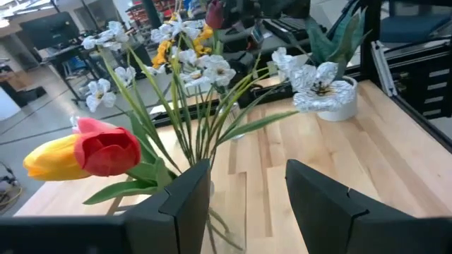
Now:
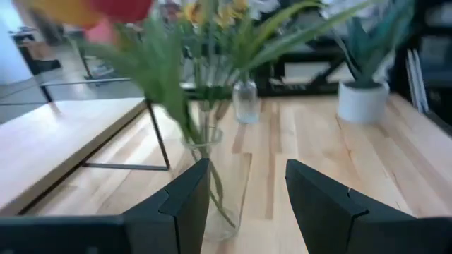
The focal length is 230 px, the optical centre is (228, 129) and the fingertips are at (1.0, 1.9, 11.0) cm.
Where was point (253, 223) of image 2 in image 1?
[257, 242]
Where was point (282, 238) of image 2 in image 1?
[283, 253]
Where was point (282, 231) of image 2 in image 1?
[283, 247]
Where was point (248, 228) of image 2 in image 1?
[253, 249]
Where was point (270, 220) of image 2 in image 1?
[270, 238]
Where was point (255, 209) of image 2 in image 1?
[256, 230]
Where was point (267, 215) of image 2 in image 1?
[267, 234]
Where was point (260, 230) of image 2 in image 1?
[264, 248]
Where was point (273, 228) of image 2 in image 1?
[274, 245]
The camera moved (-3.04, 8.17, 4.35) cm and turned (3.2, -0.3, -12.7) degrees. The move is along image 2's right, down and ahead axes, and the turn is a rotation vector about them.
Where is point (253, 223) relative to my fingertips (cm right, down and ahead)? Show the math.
Same point in image 1: (257, 242)
Lens distortion: small
With the camera's turn undone = (257, 242) rotated by (-3.2, 0.3, 12.7) degrees = (231, 262)
Shift in y = 262 - 223 = 39 px
Pixels from centre = 262 - 129 = 133 px
Depth = (focal length × move down - pixels from centre × move ahead) / shift = (230 × 8.17 - 133 × 4.35) / 39 = (1879.1 - 578.55) / 39 = 1300.55 / 39 = 33.3 cm
Right of the camera ≈ 3.8 cm
Down from the camera ≈ 13.7 cm
From the fingertips = (right, down, depth) - fingertips = (3.8, 13.7, 33.3) - (1.0, 1.9, 11.0) = (2.8, 11.8, 22.3) cm
Is that point where the fingertips would close? no
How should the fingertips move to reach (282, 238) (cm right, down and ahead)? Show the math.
Same point in image 1: (283, 253)
Lens distortion: small
With the camera's turn undone = (283, 253) rotated by (-3.2, 0.3, 12.7) degrees = (255, 280)
Shift in y = 280 - 238 = 42 px
Pixels from centre = 280 - 129 = 151 px
Depth = (focal length × move down - pixels from centre × move ahead) / shift = (230 × 8.17 - 151 × 4.35) / 42 = (1879.1 - 656.85) / 42 = 1222.25 / 42 = 29.1 cm
Right of the camera ≈ 7.0 cm
Down from the camera ≈ 13.9 cm
From the fingertips = (right, down, depth) - fingertips = (7.0, 13.9, 29.1) - (1.0, 1.9, 11.0) = (6.0, 12.0, 18.1) cm
Is that point where the fingertips would close? no
